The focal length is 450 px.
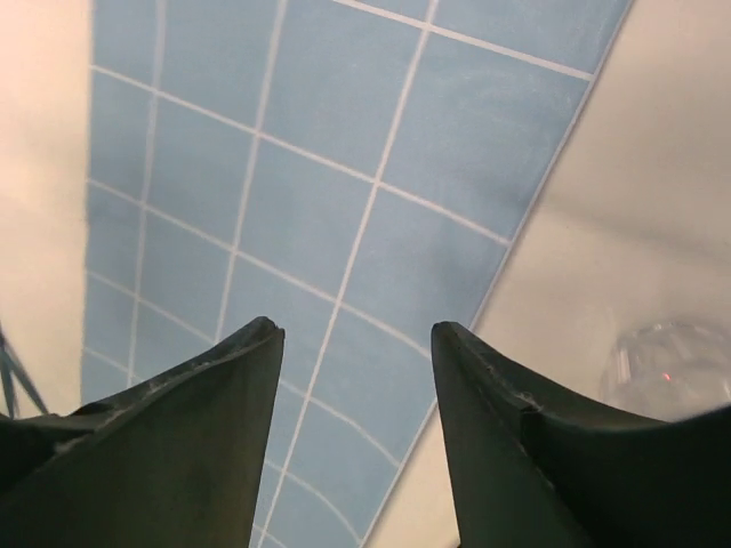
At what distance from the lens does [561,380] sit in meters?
0.250

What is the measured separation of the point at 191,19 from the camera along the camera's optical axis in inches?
10.65

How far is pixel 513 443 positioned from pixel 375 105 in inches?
8.20

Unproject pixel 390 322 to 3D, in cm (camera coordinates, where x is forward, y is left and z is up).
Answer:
(28.1, -1.7, -3.2)

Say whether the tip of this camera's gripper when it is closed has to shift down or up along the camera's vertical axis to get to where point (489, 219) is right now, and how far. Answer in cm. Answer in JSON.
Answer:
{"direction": "up", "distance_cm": 4.6}

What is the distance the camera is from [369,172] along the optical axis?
257 mm

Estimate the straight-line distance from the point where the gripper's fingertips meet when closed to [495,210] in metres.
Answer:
0.124

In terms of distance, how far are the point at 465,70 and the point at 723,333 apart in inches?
7.03

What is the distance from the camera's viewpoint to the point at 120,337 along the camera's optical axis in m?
0.391

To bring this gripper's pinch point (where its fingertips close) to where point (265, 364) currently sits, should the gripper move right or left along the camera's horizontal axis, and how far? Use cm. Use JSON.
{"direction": "left", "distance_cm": 2.5}

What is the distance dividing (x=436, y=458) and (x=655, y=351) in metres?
0.150

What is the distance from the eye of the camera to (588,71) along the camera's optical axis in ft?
0.664

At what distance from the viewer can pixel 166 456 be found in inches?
2.48

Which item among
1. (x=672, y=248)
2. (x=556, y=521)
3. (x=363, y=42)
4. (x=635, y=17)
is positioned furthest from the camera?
(x=363, y=42)

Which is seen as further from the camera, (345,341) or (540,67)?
(345,341)

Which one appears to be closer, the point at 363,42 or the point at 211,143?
the point at 363,42

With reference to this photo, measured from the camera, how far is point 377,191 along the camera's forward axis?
0.258m

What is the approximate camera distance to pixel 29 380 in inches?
18.66

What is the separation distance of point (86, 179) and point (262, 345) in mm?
306

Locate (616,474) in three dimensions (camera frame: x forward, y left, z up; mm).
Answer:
(50, -29, -23)

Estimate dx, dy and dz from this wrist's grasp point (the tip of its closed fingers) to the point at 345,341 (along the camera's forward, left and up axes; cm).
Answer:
(15.0, 0.9, -2.9)

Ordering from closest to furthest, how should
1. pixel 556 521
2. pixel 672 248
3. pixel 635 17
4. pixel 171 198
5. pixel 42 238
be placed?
pixel 556 521 < pixel 635 17 < pixel 672 248 < pixel 171 198 < pixel 42 238

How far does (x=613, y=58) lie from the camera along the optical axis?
197 millimetres

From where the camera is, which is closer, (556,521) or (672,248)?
(556,521)

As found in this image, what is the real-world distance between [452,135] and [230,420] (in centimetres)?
18.8

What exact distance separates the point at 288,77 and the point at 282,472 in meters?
0.297

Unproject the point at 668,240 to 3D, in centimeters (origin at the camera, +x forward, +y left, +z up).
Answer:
(21.0, -14.5, 1.4)
